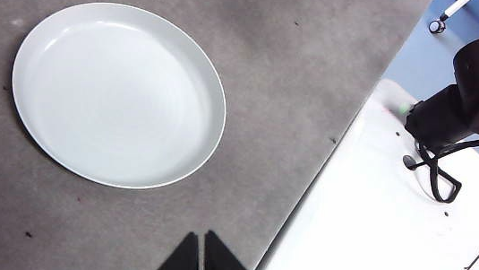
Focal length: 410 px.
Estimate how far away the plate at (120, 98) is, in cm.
34.9
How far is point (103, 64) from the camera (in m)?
0.376
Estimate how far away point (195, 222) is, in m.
0.350
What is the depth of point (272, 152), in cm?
41.5
